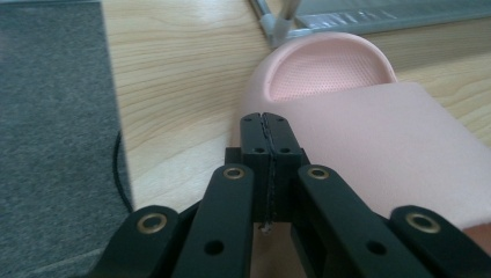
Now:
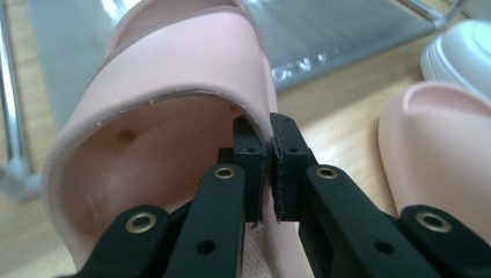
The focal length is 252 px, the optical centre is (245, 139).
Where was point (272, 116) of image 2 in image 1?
on the gripper
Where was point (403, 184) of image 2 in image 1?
out of view
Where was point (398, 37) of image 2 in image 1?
out of view
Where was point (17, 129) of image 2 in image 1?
out of view
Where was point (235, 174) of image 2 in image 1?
on the gripper
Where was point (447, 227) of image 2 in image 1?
on the gripper
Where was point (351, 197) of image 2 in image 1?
on the gripper
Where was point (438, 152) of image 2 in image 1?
out of view
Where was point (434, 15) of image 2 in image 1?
out of view
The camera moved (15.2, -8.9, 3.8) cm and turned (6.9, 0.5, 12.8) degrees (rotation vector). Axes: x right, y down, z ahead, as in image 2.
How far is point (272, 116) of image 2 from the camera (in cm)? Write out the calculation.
Same point in image 1: it moves with the camera, so can't triangulate
Estimated depth ≈ 11.5 cm
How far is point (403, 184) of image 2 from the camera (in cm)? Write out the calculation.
Same point in image 1: out of view, so can't triangulate
Estimated depth ≈ 17.4 cm
